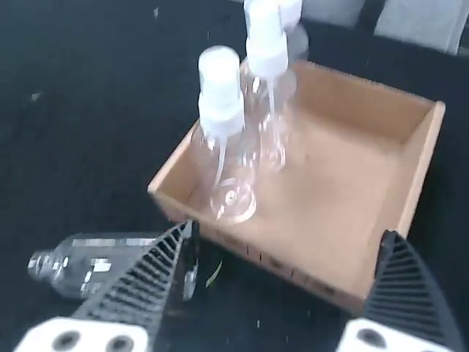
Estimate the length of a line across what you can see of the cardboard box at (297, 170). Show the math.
Actual size ~ 15.8 cm
Edges: (252, 260), (346, 74)
Apparent size = sqrt((346 - 252)**2 + (260 - 74)**2) = 208 px
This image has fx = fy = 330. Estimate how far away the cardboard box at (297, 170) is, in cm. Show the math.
Distance from the camera = focal length * actual size / apparent size = 330 * 15.8 / 208 = 25.1 cm
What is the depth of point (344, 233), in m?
0.25
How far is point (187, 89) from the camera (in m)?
0.32
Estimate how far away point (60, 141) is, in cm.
29.7
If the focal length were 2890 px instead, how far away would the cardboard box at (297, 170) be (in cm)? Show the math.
Distance from the camera = focal length * actual size / apparent size = 2890 * 15.8 / 208 = 219.5 cm
